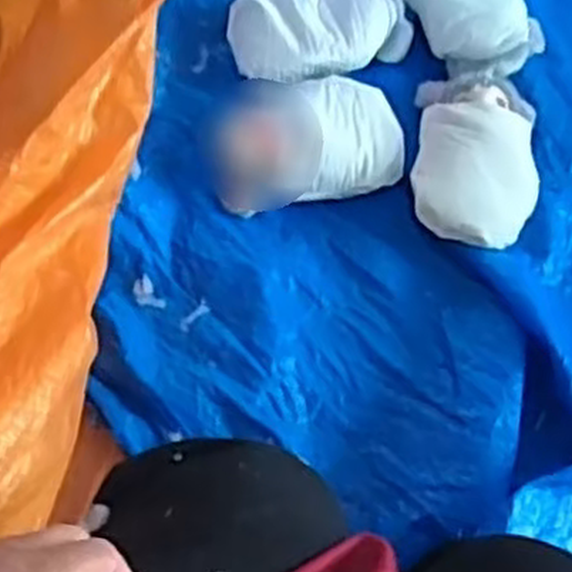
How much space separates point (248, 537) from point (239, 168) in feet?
1.75

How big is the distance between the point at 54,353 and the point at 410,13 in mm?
535

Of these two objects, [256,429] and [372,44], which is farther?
[372,44]

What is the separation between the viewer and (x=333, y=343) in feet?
2.93

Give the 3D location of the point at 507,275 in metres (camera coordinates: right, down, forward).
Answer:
(0.205, -0.010, 0.905)

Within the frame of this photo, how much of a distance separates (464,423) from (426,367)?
70mm

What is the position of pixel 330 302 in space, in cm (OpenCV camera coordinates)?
(4.2, 1.6, 90.7)

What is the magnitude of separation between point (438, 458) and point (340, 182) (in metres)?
0.28

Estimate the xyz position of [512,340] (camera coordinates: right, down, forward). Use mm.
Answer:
(203, 49, 869)

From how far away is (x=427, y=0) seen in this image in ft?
3.28

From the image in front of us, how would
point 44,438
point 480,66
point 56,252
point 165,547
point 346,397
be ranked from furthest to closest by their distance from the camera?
point 480,66 → point 346,397 → point 56,252 → point 44,438 → point 165,547

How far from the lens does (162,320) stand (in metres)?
0.89

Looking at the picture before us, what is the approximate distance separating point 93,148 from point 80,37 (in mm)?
99

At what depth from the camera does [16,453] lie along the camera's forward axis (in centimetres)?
66.2

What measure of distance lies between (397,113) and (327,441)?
347 millimetres

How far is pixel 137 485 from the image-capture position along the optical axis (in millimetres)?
518

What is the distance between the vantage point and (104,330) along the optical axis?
34.09 inches

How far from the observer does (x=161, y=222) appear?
934 millimetres

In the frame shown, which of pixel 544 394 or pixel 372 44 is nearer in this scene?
pixel 544 394

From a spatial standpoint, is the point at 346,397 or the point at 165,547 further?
the point at 346,397

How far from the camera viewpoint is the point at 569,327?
89.8cm

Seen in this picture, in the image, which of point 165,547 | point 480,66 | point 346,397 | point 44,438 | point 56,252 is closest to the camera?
point 165,547

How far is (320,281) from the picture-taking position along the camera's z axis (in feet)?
3.01
